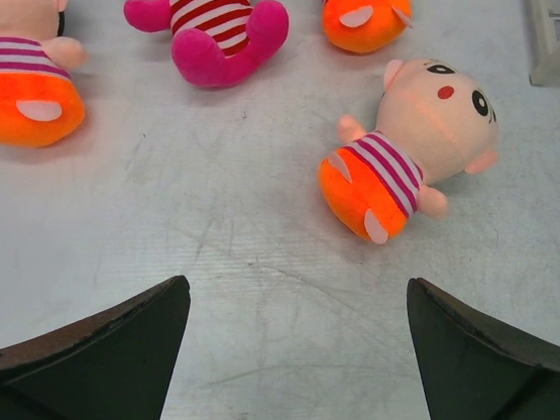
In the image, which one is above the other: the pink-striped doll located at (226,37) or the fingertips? the pink-striped doll located at (226,37)
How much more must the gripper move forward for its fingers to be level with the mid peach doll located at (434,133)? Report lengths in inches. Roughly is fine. 7
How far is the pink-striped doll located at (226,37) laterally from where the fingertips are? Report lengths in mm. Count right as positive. -75
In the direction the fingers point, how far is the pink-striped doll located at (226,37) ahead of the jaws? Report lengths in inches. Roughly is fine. 11
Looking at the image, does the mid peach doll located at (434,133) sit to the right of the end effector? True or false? true
